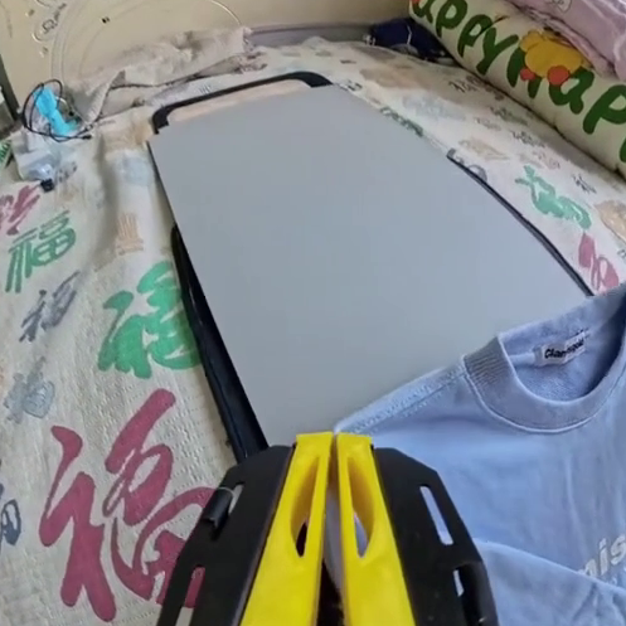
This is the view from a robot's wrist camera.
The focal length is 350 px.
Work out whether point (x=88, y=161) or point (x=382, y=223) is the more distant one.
point (x=88, y=161)

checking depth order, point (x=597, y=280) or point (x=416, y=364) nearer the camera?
point (x=416, y=364)

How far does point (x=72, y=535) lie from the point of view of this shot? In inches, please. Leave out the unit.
12.8

